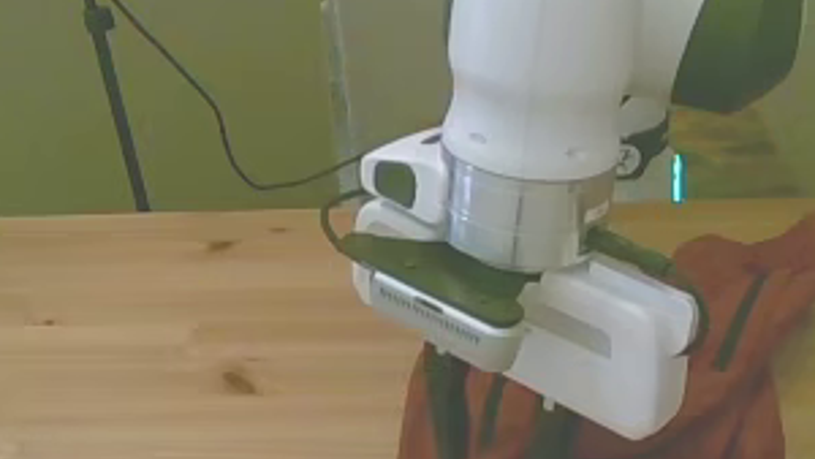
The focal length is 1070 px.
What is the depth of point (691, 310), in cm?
50.0
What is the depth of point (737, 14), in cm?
52.1
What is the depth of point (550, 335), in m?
0.540
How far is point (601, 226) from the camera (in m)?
0.525
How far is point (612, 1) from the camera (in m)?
0.456
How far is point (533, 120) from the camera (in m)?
0.479
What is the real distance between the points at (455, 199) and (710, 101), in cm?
14.8
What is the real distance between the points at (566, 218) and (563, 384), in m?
0.092
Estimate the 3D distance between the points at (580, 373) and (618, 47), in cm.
16.3
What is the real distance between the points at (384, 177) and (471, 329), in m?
0.093
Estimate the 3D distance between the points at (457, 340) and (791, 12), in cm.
24.0
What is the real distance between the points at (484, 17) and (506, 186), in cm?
7.7
